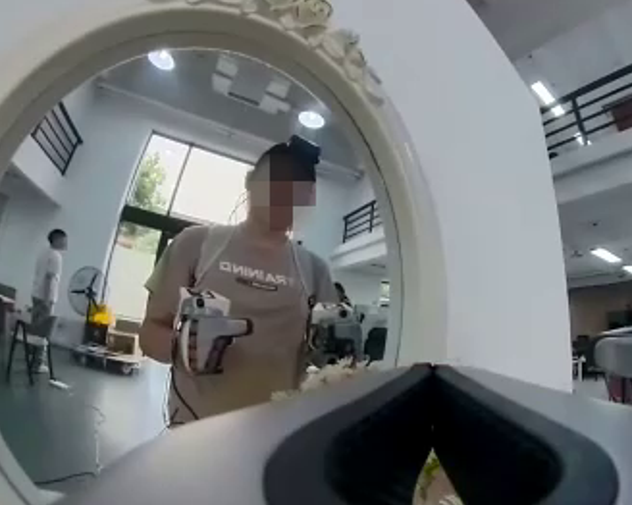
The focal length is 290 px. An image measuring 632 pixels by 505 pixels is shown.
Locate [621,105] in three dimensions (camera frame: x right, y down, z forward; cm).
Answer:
(284.1, -148.1, 156.5)

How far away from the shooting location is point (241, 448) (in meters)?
0.06

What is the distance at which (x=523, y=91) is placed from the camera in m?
0.75

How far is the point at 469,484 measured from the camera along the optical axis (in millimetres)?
73

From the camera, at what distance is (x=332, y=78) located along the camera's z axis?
0.33 m

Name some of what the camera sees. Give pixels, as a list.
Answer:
- mirror (176, 303)

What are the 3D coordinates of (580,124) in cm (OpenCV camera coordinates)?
(254.0, -131.3, 191.3)

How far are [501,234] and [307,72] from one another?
43.6 centimetres

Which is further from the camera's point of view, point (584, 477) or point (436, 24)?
point (436, 24)

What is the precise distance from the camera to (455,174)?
0.42m

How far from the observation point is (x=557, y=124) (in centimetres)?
226.2

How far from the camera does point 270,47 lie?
320 mm

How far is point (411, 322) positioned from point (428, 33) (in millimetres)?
572

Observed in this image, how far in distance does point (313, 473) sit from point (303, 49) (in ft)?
1.27

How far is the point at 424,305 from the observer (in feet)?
1.05

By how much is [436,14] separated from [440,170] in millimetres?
468

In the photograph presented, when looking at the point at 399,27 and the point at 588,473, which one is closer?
the point at 588,473

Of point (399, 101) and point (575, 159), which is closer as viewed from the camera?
point (399, 101)
